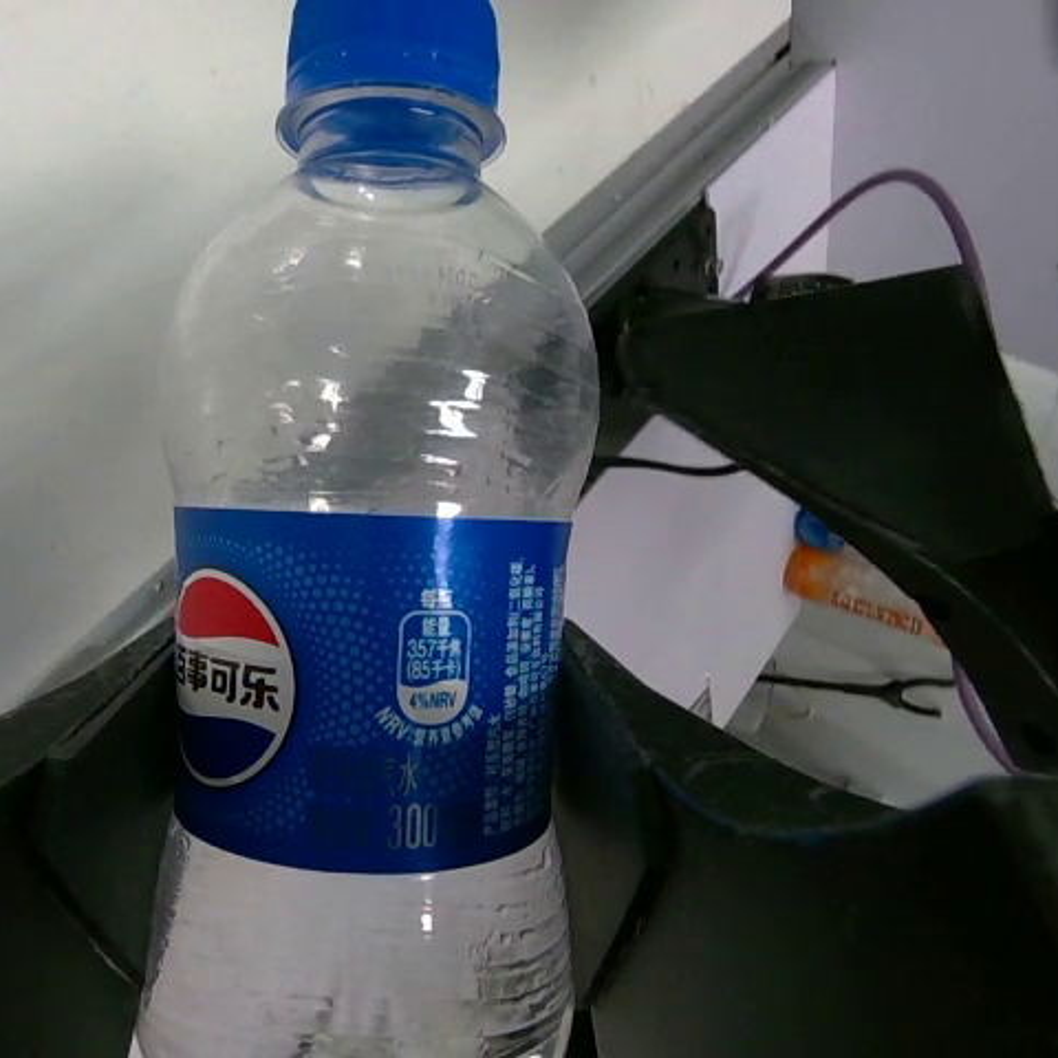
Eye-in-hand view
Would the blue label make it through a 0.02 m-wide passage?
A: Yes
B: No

B

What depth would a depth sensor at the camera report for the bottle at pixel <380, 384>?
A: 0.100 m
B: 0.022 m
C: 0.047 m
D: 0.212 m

A

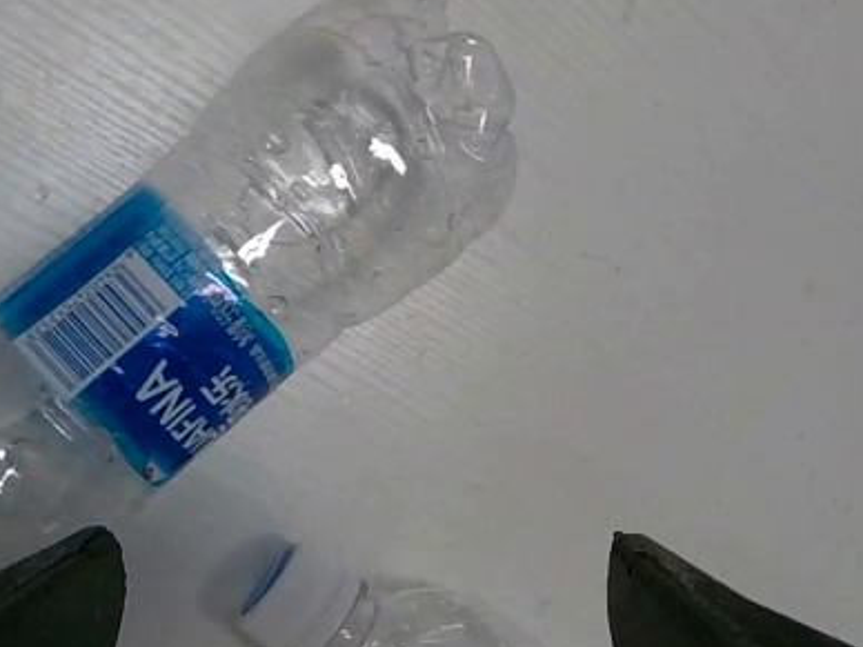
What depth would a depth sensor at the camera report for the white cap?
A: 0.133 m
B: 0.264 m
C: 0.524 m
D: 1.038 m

B

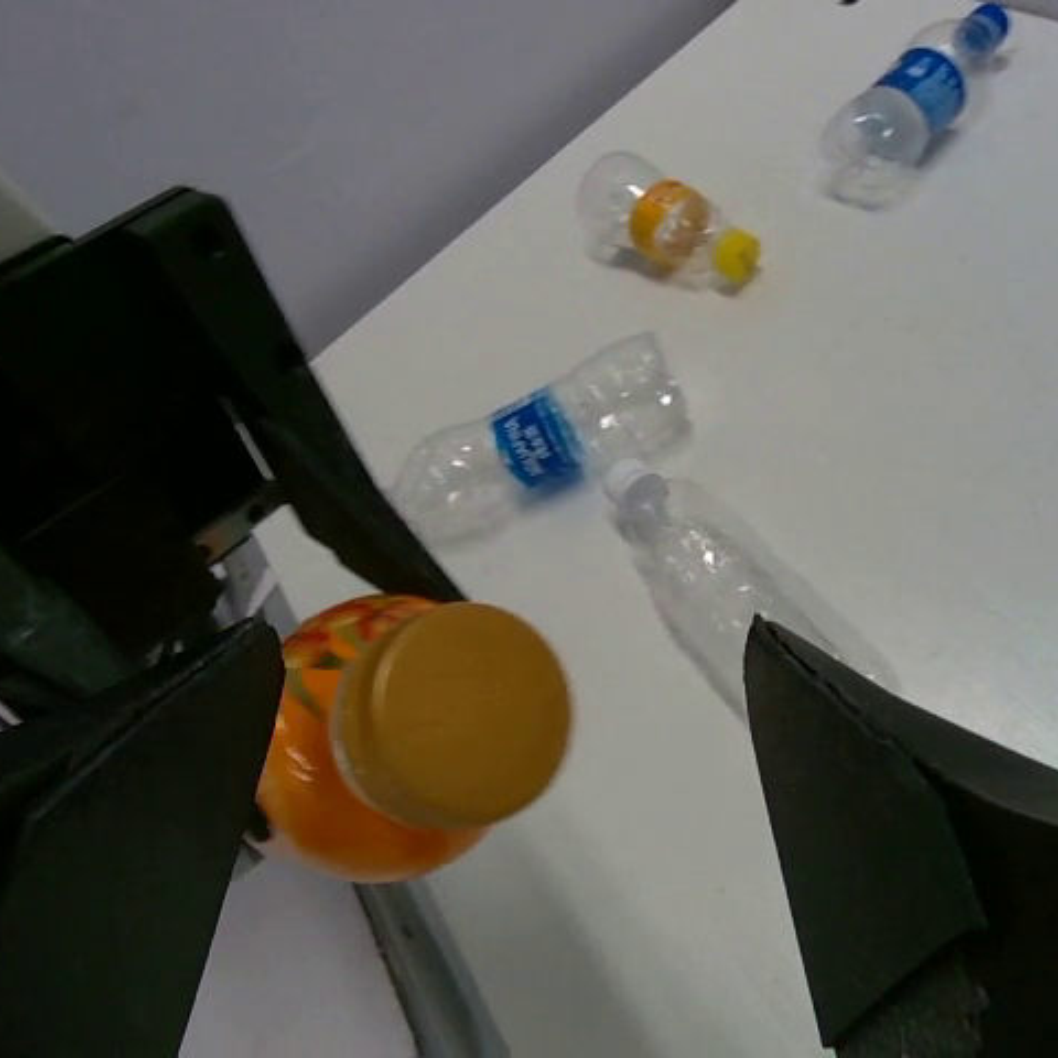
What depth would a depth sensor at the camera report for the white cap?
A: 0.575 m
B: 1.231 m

A

